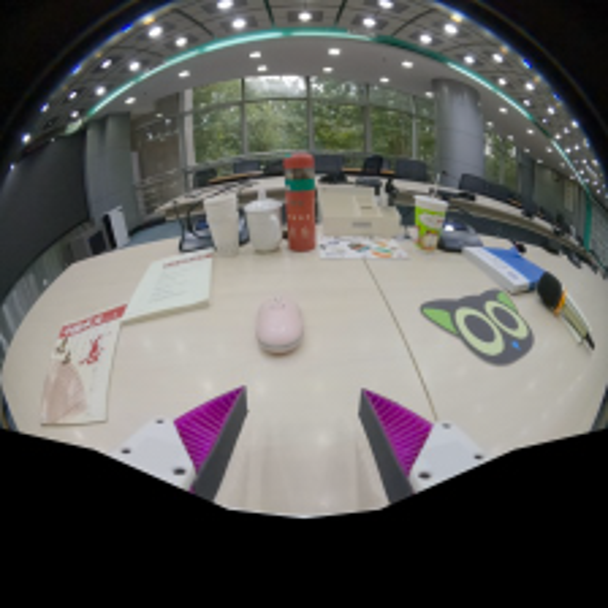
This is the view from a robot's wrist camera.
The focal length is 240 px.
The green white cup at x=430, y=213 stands 13 centimeters high.
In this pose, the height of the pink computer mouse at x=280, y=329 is 3 centimeters.
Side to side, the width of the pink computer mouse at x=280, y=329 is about 6 centimeters.
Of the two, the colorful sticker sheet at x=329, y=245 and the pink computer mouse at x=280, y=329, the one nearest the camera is the pink computer mouse.
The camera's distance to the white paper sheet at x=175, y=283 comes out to 42 centimeters.
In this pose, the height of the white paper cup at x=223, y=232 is 9 centimeters.
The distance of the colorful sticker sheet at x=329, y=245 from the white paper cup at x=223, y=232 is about 25 centimeters.
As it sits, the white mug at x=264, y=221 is 12 centimeters tall.
